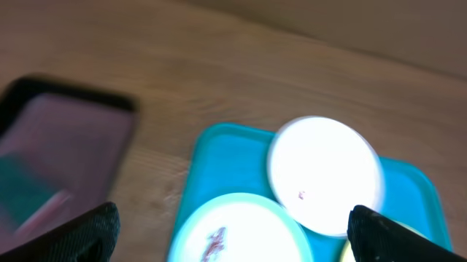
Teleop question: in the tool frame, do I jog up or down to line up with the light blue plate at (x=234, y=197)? Down.
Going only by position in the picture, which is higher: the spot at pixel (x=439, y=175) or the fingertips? The spot at pixel (x=439, y=175).
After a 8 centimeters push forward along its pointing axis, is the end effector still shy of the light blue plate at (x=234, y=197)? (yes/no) Yes.
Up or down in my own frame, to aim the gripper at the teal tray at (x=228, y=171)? Down.
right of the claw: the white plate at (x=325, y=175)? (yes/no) Yes.
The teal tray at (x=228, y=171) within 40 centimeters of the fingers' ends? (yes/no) Yes.
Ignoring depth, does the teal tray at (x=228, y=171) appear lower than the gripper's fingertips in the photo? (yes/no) No.
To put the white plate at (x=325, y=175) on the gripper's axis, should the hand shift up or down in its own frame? Down.
